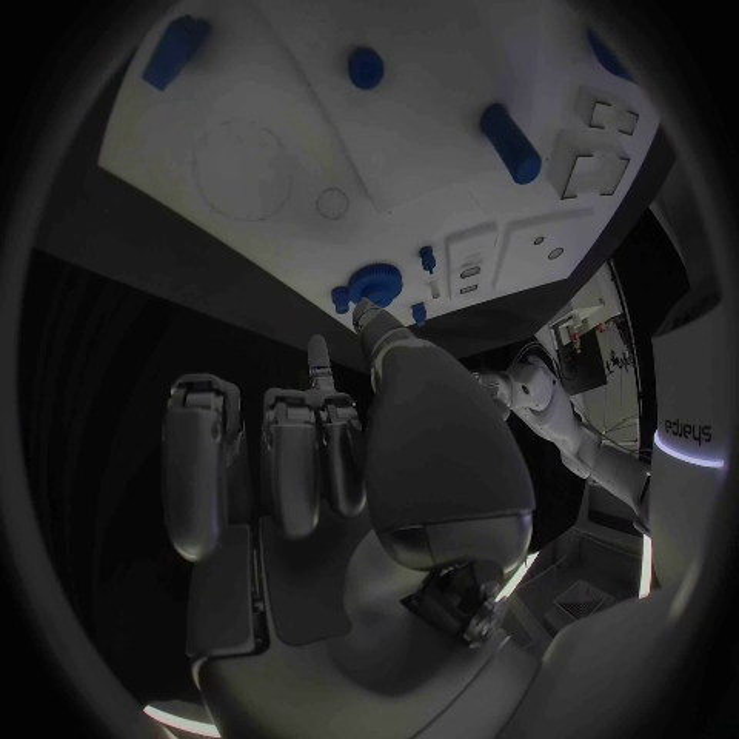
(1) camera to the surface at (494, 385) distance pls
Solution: ~36.1 cm
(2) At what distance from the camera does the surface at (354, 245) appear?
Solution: ~17.1 cm
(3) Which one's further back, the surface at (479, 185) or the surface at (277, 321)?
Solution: the surface at (277, 321)
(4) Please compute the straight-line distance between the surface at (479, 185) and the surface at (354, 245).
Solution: ~11.2 cm
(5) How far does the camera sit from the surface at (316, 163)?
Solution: ~10.0 cm
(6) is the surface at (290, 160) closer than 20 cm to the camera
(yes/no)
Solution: yes
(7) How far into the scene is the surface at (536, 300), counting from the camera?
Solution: ~32.7 cm
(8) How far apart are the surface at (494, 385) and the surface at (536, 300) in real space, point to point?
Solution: ~17.0 cm
